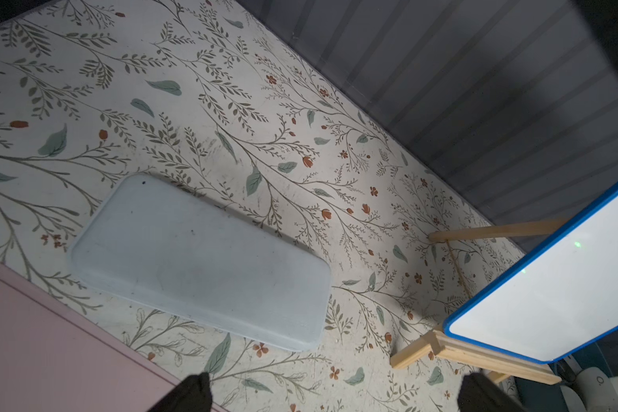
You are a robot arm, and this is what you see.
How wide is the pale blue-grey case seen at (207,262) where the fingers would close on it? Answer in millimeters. about 96 mm
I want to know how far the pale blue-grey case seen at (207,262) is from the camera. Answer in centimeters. about 22.0 cm
